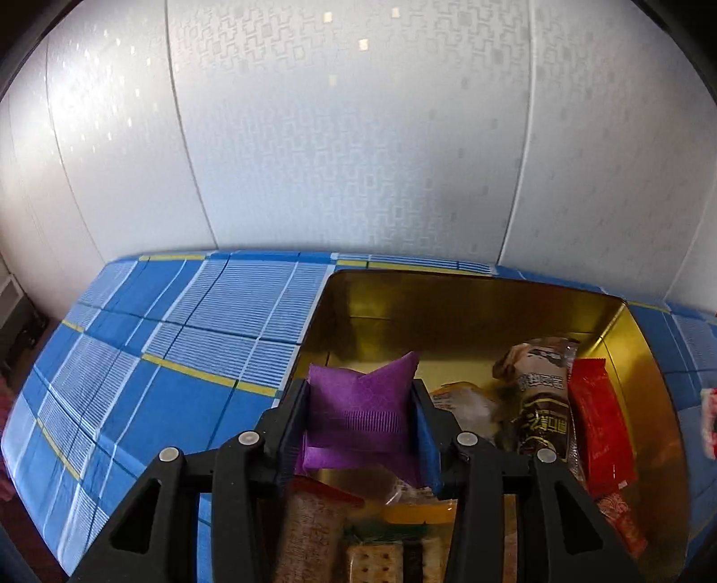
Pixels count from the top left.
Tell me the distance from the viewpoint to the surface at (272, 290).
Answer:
272mm
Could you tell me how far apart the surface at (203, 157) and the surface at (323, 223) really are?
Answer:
181mm
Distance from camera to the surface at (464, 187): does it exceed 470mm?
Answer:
No
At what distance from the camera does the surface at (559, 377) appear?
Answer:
143mm
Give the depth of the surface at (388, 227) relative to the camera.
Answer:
308mm
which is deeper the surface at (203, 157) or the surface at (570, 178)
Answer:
The surface at (203, 157)
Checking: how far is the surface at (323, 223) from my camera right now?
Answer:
315mm
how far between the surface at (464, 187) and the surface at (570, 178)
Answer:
133mm
